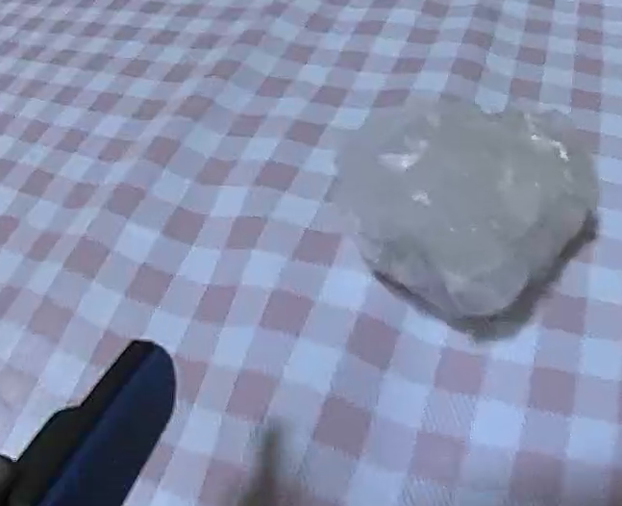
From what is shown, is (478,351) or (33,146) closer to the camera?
(478,351)

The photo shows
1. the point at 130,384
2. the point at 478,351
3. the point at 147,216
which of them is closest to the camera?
the point at 130,384

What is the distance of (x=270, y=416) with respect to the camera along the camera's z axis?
0.171 meters

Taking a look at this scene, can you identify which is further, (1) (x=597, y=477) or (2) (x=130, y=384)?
(1) (x=597, y=477)

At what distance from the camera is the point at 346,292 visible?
7.64 inches

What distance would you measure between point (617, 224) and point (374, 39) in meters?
0.157

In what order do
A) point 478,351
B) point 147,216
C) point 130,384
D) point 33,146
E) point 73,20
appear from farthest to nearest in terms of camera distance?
point 73,20 > point 33,146 > point 147,216 > point 478,351 > point 130,384

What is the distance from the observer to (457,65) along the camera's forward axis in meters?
0.267

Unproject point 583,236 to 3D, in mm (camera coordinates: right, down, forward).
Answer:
(99, -5, 200)

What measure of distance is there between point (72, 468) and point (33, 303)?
149 millimetres

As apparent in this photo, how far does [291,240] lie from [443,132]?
8.0cm

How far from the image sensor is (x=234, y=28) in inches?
12.13

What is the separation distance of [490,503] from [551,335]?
60 mm

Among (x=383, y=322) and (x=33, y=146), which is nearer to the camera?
(x=383, y=322)

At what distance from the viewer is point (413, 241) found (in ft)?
0.498

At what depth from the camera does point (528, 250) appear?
0.164 meters

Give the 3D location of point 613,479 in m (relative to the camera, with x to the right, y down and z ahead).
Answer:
(0.084, 0.069, 0.147)

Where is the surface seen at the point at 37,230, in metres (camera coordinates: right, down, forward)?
(-0.119, -0.006, 0.235)

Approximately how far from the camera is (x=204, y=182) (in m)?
0.238

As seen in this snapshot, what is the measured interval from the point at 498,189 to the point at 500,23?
0.595 feet

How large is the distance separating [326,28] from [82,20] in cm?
16.6

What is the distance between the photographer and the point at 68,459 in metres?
0.082

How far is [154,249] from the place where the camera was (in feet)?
0.724
